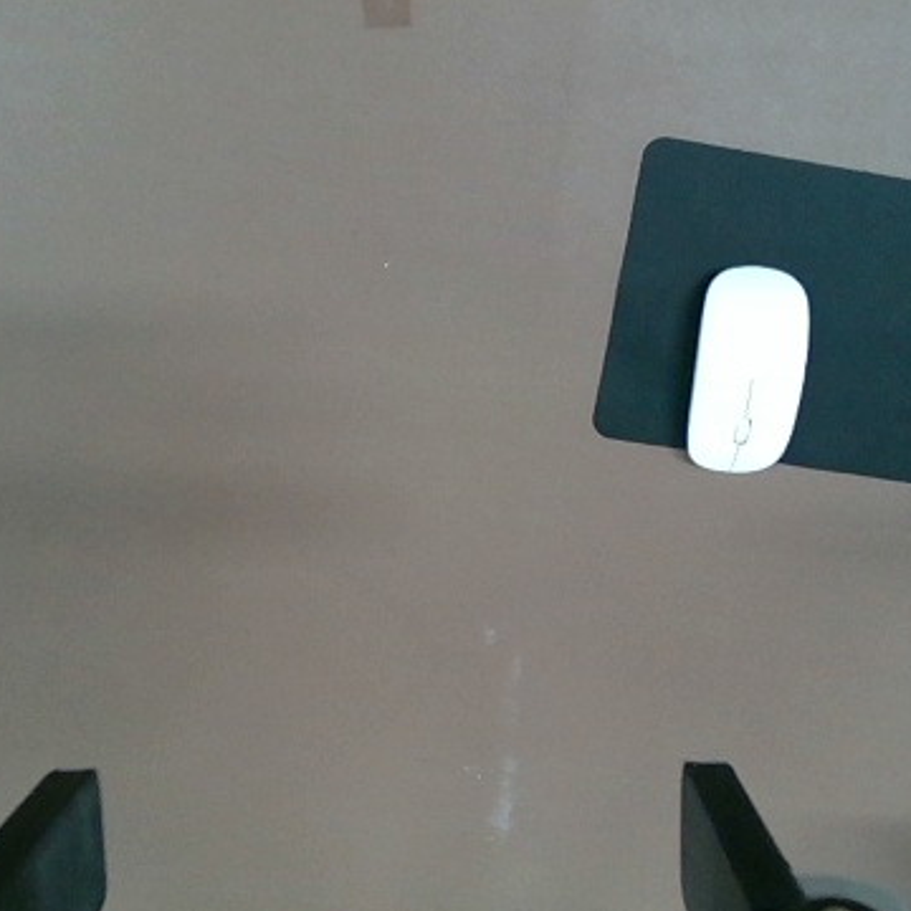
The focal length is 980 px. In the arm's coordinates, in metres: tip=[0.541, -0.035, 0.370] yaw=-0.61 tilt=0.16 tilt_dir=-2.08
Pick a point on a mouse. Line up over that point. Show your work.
Mouse: at (750, 363)
Spot straight below the gripper: (427, 358)
Error right in the picture ≈ 0.170 m
Error up in the picture ≈ -0.002 m
Picture right, in the arm's axes = (cos(yaw), sin(yaw)) = (cos(-0.61), sin(-0.61)) = (0.820, -0.573)
Picture up, in the arm's axes = (-sin(yaw), cos(yaw)) = (0.573, 0.820)
Move = error right * picture right + error up * picture up = 0.170 * (0.820, -0.573) + (-0.002) * (0.573, 0.820) = (0.138, -0.099) m
Goal = tip + move = (0.541, -0.035) + (0.138, -0.099) = (0.679, -0.134) m
Distance to move = sqrt(0.138^2 + (-0.099)^2) = 0.170 m
Lined up before the move (within 0.02 m)? 0.170 >= 0.02, so no
